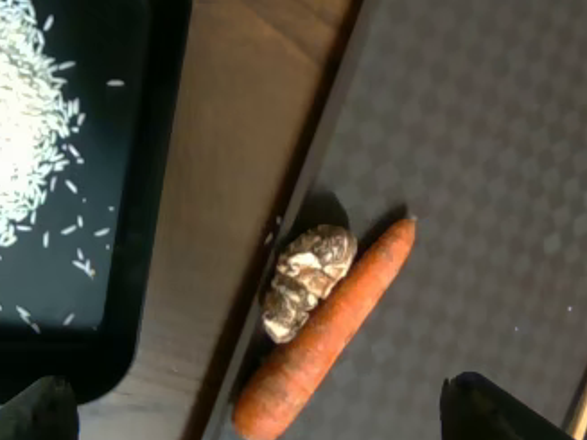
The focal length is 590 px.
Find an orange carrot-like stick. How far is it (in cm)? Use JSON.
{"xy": [279, 392], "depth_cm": 26.7}
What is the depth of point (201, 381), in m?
0.287
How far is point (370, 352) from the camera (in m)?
0.314
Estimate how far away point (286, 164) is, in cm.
28.9
